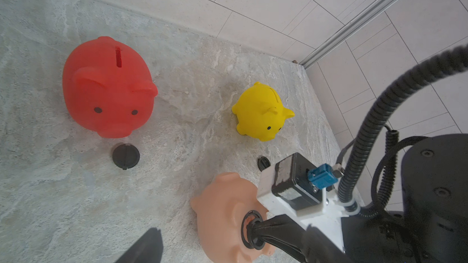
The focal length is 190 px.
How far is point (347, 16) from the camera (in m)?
0.648
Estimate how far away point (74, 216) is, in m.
0.221
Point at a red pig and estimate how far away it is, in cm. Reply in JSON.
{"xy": [110, 91], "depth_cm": 21.3}
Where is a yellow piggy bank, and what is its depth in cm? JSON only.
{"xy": [258, 108], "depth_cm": 38.1}
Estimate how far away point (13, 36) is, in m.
0.253
